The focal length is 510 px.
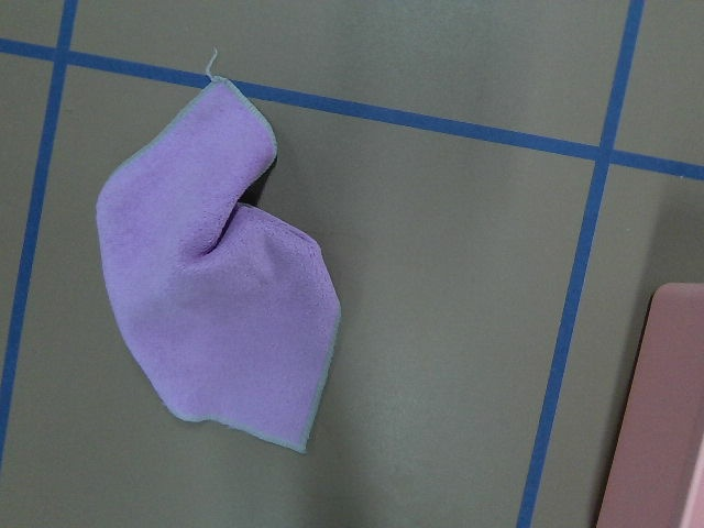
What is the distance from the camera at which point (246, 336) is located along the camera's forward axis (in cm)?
36.5

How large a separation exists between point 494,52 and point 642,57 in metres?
0.104

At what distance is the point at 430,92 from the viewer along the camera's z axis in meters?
0.365

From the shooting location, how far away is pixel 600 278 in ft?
1.200

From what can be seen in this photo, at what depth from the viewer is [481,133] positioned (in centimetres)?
36.5

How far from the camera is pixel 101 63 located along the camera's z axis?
1.228 feet

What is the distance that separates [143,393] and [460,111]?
1.033 ft

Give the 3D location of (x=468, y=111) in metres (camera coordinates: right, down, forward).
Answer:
(0.082, -0.108, 0.365)

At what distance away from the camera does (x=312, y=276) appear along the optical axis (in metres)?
0.353

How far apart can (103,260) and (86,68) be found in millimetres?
146

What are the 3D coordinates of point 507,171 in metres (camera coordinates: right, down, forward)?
(0.111, -0.066, 0.365)

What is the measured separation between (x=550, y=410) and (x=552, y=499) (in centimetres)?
6.7

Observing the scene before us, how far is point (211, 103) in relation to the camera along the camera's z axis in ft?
1.213

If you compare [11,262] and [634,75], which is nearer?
[634,75]

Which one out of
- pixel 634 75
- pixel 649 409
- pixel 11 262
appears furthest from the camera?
pixel 11 262

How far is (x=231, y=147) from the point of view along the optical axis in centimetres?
35.5

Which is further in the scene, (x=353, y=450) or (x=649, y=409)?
(x=353, y=450)

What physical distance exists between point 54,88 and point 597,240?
41.3cm

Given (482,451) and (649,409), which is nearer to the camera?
(649,409)

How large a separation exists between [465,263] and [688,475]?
180mm

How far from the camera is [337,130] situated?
0.370 m

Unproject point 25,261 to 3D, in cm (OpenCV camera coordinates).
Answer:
(-24.8, -0.1, 38.4)

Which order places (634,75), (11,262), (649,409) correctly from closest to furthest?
1. (649,409)
2. (634,75)
3. (11,262)
